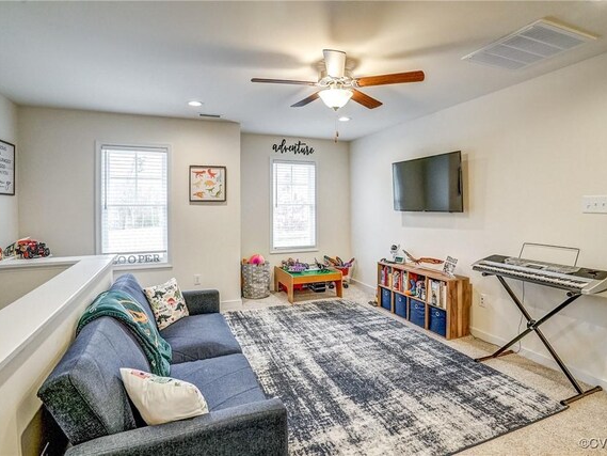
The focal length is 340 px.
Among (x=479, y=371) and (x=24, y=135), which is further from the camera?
(x=24, y=135)

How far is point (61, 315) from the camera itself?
1555 millimetres

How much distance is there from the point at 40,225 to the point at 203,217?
70.6 inches

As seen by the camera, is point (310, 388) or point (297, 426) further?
point (310, 388)

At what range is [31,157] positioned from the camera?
3.78 metres

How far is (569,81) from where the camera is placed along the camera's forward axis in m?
2.71

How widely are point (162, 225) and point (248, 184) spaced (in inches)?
60.5

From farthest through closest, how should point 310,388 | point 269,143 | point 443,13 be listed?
point 269,143 → point 310,388 → point 443,13

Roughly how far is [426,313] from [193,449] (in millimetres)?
3131

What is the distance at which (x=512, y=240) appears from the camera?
3.21 meters

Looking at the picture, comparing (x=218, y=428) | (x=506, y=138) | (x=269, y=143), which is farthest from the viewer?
(x=269, y=143)

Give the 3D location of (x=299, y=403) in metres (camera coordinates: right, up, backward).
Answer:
(-0.03, -1.23, -2.37)

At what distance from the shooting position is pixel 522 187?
3.11 meters

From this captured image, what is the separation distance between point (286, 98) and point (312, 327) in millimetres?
2535

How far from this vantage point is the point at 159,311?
2662 mm

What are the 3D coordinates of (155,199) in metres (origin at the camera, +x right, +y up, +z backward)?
(-1.91, 0.37, -4.33)

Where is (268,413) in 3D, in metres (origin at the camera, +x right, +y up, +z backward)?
(-0.14, -0.74, -1.33)

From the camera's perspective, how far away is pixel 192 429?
124cm

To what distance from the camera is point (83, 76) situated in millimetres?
2882

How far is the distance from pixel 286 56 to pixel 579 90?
232 centimetres

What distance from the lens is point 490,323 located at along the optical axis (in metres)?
3.44

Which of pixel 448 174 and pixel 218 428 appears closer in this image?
pixel 218 428

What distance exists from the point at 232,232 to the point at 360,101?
257 centimetres
